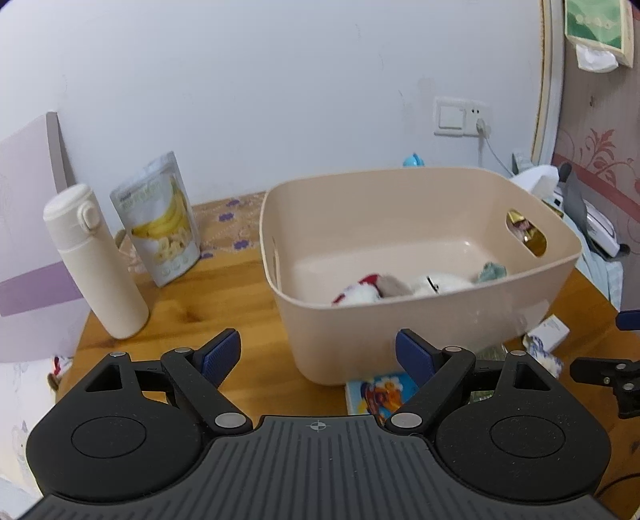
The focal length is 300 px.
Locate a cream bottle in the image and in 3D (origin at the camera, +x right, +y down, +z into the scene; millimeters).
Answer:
(94, 260), at (-222, -2, 235)

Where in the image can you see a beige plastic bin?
[420, 332]

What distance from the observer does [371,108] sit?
537 millimetres

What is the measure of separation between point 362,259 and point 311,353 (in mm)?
199

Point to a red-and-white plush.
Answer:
[360,294]

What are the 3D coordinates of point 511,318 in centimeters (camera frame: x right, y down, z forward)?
(16.7, 4.8, 21.6)

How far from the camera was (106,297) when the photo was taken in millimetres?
260

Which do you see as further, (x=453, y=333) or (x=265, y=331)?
(x=265, y=331)

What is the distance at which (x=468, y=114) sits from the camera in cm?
57.9

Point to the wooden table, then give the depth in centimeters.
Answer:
(224, 304), 34.0 centimeters

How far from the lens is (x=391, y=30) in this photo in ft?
1.447

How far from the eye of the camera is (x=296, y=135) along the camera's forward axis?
53.8cm

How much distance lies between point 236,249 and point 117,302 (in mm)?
196

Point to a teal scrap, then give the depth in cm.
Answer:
(491, 271), 28.2 cm

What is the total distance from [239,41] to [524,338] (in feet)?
1.996

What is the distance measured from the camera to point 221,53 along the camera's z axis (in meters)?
0.407

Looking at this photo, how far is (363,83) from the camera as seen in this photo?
19.75 inches

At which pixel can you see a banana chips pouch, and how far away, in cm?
(162,218), 35.0 cm

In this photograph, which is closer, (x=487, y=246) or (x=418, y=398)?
(x=418, y=398)

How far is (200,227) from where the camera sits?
492 mm

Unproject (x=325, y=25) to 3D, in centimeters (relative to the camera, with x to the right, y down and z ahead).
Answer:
(1.1, -43.2, 41.6)

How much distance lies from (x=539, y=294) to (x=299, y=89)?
50.0cm

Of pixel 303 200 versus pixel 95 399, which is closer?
pixel 95 399
